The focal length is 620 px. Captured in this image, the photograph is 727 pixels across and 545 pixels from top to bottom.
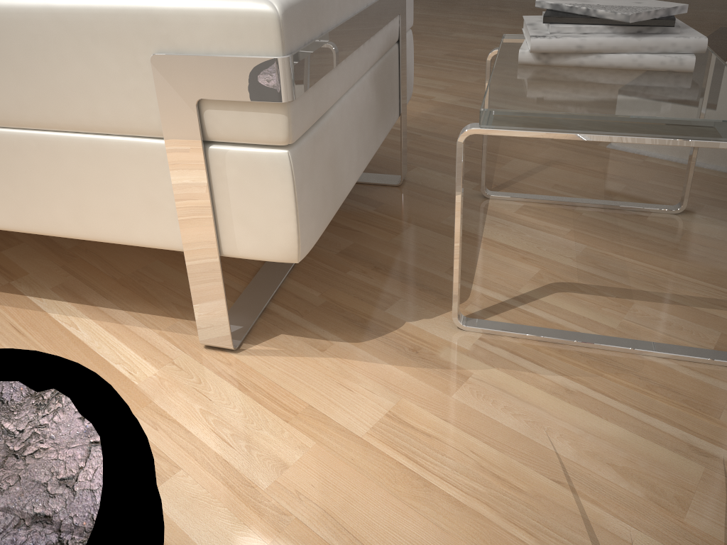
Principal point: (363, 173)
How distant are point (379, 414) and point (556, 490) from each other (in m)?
0.26

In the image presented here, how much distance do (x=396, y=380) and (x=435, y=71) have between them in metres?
1.88

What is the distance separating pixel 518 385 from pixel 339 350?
0.29 metres

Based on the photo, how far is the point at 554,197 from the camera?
1502 mm

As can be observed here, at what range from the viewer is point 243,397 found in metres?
0.94

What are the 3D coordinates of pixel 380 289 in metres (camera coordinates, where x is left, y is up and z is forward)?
(-0.03, -0.22, 1.19)

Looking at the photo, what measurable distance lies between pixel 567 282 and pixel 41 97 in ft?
3.17

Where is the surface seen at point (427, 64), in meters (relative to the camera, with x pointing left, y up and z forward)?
(-0.28, 0.48, 2.78)

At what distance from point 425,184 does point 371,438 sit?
2.76ft

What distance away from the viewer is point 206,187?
2.98 feet

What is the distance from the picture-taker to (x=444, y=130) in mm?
1987

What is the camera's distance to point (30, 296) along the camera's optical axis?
3.98 feet

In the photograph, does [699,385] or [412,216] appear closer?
[699,385]

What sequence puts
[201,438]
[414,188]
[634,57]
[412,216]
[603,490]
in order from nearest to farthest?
[603,490], [201,438], [634,57], [412,216], [414,188]

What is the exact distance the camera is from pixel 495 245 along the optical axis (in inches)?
52.3

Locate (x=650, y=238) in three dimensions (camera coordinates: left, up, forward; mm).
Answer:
(-616, -139, 1333)

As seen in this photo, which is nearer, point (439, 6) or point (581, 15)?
point (581, 15)

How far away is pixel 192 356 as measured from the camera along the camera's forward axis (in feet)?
3.39

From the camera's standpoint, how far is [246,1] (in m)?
0.80

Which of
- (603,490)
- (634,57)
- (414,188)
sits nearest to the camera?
(603,490)

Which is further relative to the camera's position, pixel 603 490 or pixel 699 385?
pixel 699 385

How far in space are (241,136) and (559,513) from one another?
63 centimetres

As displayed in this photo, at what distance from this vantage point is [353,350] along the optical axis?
103 centimetres
